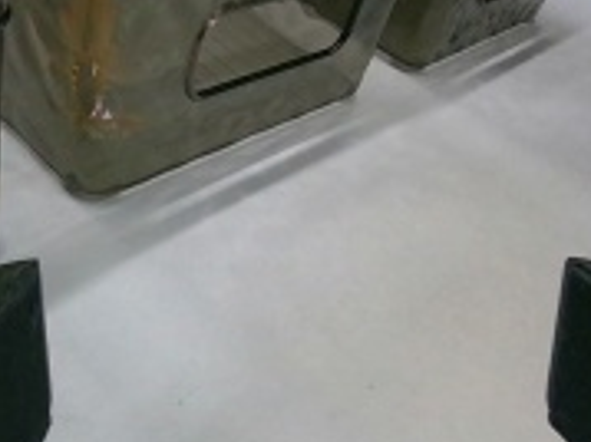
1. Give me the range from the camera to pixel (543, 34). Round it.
44 centimeters.
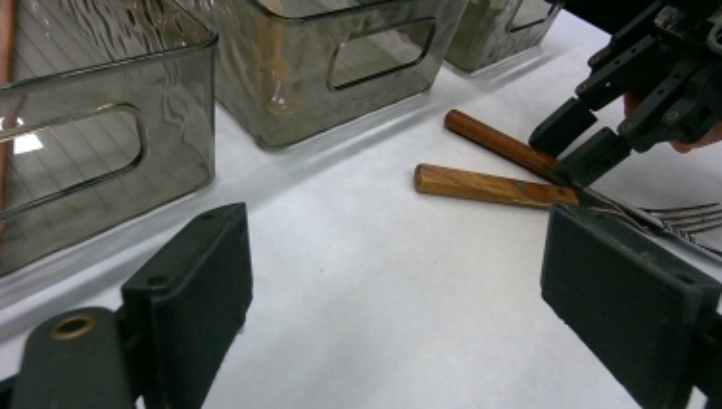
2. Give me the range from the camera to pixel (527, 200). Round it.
24 centimeters.
